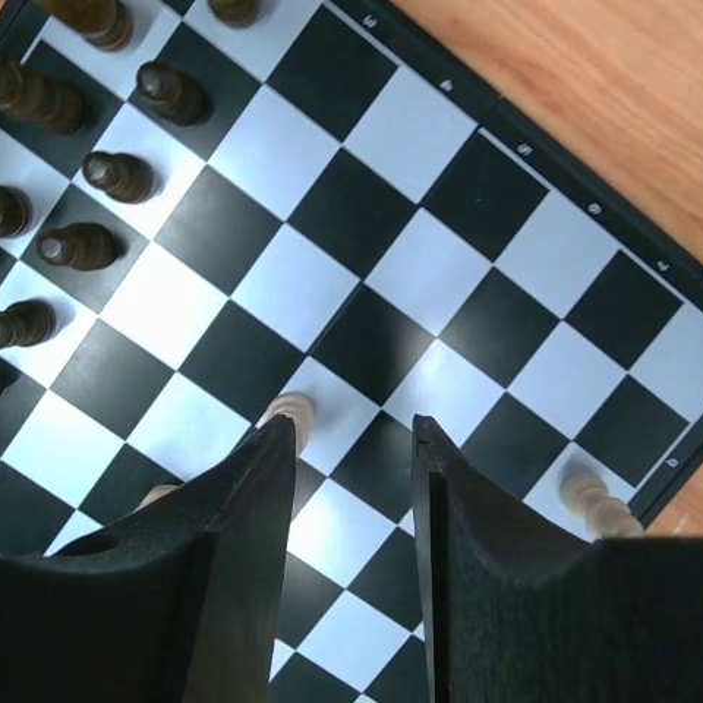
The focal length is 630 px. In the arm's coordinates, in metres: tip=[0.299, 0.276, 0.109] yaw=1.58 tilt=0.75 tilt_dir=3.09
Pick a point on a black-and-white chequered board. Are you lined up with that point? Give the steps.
Black-and-white chequered board: at (385, 262)
Going straight down, the gripper lands at: (350, 378)
Error right in the image ≈ 0.012 m
Error up in the image ≈ 0.040 m
Image right, in the arm's axes = (cos(yaw), sin(yaw)) = (cos(1.58), sin(1.58)) = (-0.009, 1.000)
Image up, in the arm's axes = (-sin(yaw), cos(yaw)) = (-1.000, -0.009)
Move = error right * image right + error up * image up = 0.012 * (-0.009, 1.000) + 0.040 * (-1.000, -0.009) = (-0.040, 0.012) m
Target = tip + move = (0.299, 0.276) + (-0.040, 0.012) = (0.259, 0.288) m
Length of the move = sqrt((-0.040)^2 + 0.012^2) = 0.042 m
Lined up (within 0.02 m)? 0.042 >= 0.02, so no
